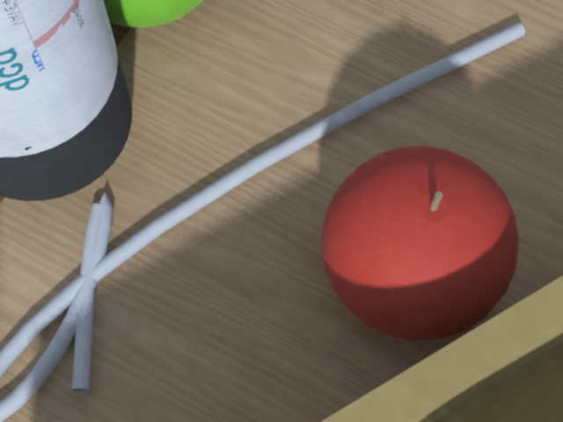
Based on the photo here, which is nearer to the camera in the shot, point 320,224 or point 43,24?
point 43,24

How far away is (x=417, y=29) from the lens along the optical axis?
15.53 inches

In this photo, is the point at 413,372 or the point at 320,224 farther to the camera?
the point at 320,224

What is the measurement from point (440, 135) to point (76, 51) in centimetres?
15.8

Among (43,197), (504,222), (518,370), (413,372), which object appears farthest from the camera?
(43,197)

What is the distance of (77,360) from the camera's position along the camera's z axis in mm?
329

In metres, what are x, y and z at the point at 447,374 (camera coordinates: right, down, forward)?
(0.048, 0.048, 0.259)

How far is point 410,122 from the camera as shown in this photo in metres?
0.376

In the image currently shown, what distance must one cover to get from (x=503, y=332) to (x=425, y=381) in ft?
0.093

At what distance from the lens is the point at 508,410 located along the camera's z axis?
327mm

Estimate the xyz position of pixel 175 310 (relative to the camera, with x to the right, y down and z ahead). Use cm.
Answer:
(-4.1, 3.8, 34.3)

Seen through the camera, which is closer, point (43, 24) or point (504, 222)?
point (43, 24)

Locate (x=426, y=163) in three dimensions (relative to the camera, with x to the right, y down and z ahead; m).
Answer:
(0.049, -0.016, 0.302)

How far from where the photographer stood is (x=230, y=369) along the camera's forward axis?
33.4 cm

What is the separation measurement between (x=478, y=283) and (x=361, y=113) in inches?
4.24

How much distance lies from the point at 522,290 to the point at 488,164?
0.055m

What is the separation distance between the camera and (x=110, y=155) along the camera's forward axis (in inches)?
14.16

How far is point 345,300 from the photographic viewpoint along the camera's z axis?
0.311 m

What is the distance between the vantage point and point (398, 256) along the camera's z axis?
0.289m

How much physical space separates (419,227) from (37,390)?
154 millimetres

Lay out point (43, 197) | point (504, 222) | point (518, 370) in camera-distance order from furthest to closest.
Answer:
point (43, 197) → point (518, 370) → point (504, 222)

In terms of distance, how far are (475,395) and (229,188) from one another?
0.124 metres

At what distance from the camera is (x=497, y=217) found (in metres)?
0.296
